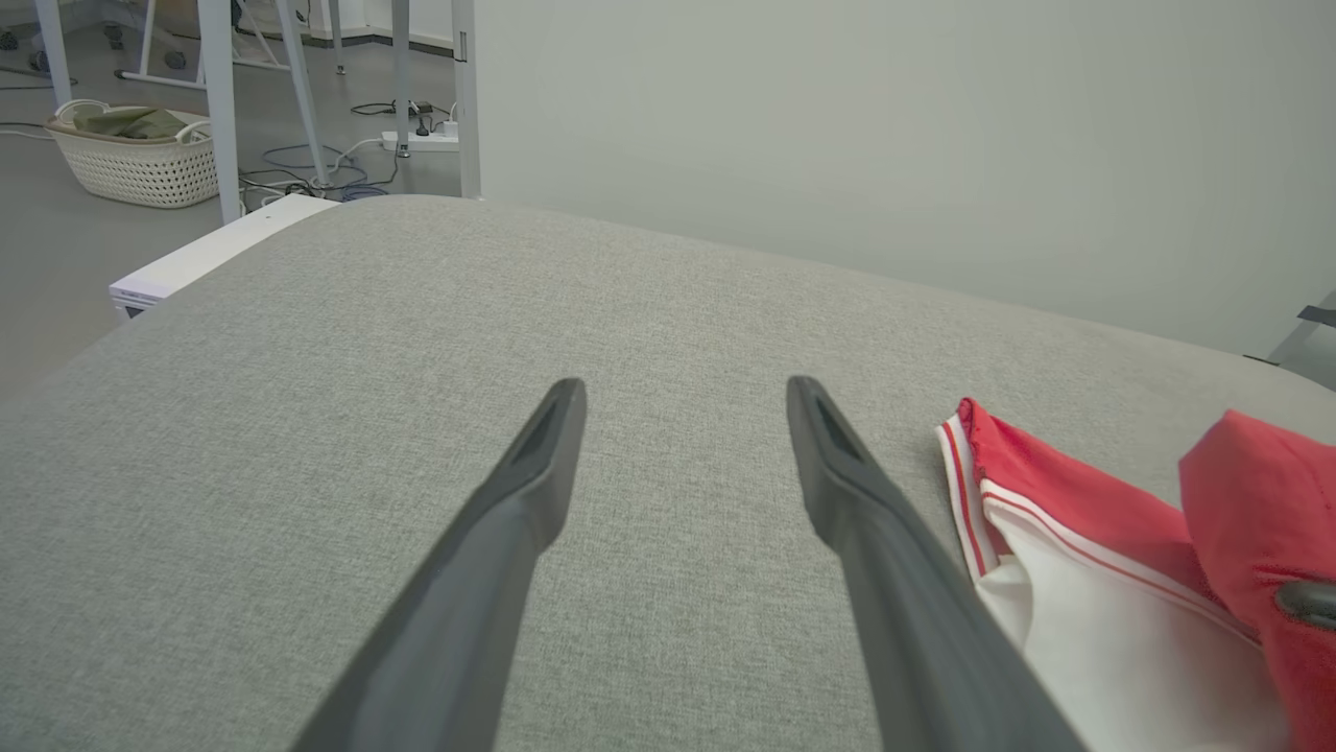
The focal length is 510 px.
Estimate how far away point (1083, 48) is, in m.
0.525
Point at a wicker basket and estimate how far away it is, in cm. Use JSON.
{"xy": [135, 158], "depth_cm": 92.5}
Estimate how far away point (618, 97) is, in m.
0.644
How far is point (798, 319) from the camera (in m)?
0.368
